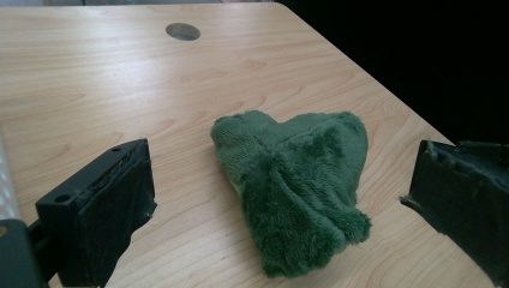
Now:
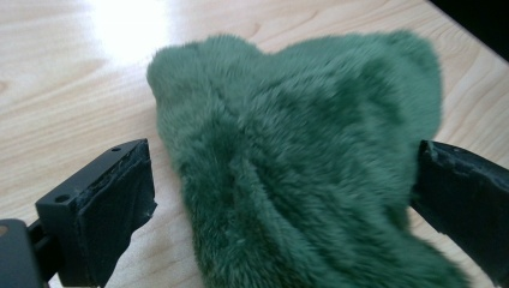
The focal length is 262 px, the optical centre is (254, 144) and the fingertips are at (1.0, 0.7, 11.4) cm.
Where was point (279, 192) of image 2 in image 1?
[291, 182]
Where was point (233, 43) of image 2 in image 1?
[259, 116]
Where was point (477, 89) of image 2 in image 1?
[407, 139]
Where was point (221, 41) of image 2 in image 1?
[253, 114]
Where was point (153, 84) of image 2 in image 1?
[216, 136]
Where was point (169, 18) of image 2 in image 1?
[209, 93]
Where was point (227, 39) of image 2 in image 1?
[255, 113]
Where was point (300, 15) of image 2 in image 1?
[291, 90]
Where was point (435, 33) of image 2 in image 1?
[380, 102]
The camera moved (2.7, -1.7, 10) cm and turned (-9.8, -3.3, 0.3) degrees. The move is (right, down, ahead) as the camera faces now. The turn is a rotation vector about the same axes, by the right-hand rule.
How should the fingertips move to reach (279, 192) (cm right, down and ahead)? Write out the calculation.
Same point in image 1: (291, 182)
Lens distortion: small
Corrected for the turn = (291, 182) rotated by (9.8, 3.3, -0.3) degrees = (306, 137)
Parallax in y = 137 - 192 = -55 px
Pixels from centre = 137 - 144 = -7 px
Depth = (focal length * move down - pixels from centre * move ahead) / parallax = (262 * (-1.7) - (-7) * 10) / (-55) = (-445.4 - (-70)) / (-55) = -375.4 / (-55) = 6.8 cm
Right of the camera = (x - centre x) * depth / focal length = (279 - 254) * 6.8 / 262 = 0.6 cm
Down from the camera = (y - centre y) * depth / focal length = (192 - 144) * 6.8 / 262 = 1.2 cm
From the fingertips = (right, down, depth) - fingertips = (0.6, 1.2, 6.8) - (1.0, 0.7, 11.4) = (-0.4, 0.5, -4.6) cm
Between the fingers? maybe
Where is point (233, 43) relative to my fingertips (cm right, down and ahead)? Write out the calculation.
Same point in image 1: (259, 116)
Lens distortion: small
Corrected for the turn = (259, 116) rotated by (9.8, 3.3, -0.3) degrees = (274, 69)
Parallax in x = 274 - 233 = 41 px
Pixels from centre = 274 - 254 = 20 px
Depth = (focal length * move right - pixels from centre * move ahead) / parallax = (262 * 2.7 - 20 * 10) / 41 = (707.4 - 200) / 41 = 507.4 / 41 = 12.4 cm
Right of the camera = (x - centre x) * depth / focal length = (233 - 254) * 12.4 / 262 = -1.0 cm
Down from the camera = (y - centre y) * depth / focal length = (43 - 144) * 12.4 / 262 = -4.8 cm
From the fingertips = (right, down, depth) - fingertips = (-1.0, -4.8, 12.4) - (1.0, 0.7, 11.4) = (-2.0, -5.5, 1.0) cm
Between the fingers? no
